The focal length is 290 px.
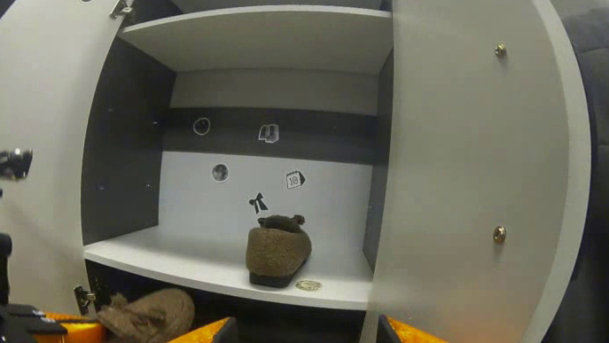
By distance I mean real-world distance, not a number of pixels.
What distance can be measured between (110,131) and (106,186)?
120 mm

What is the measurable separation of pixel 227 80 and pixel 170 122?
183 millimetres

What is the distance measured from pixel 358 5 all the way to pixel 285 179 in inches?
19.21

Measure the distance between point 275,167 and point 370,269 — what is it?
31.8 cm

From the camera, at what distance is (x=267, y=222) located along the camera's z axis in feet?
1.53

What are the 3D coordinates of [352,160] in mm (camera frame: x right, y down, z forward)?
(104, -27, 615)

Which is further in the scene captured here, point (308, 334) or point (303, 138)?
point (303, 138)

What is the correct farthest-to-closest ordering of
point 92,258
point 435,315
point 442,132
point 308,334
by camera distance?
point 308,334, point 92,258, point 442,132, point 435,315

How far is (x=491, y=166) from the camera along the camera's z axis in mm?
114

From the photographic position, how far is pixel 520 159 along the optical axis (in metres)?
0.09

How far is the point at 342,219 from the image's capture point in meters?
0.62

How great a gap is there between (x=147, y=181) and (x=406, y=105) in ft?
1.91

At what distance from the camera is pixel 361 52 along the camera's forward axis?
1.651 feet

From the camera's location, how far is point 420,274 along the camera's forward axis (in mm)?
179

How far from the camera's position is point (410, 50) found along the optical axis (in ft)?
0.84

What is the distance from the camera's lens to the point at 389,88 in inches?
18.40

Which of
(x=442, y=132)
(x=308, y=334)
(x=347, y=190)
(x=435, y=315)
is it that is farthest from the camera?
(x=347, y=190)

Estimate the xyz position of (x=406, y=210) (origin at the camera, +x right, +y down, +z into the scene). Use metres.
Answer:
(0.091, 0.038, 0.238)

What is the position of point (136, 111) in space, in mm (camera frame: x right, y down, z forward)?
(-359, -158, 523)

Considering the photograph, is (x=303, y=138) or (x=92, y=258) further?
(x=303, y=138)

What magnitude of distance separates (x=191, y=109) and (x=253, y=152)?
20.5cm

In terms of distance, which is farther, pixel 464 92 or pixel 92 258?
pixel 92 258

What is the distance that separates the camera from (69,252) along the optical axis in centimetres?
32.6
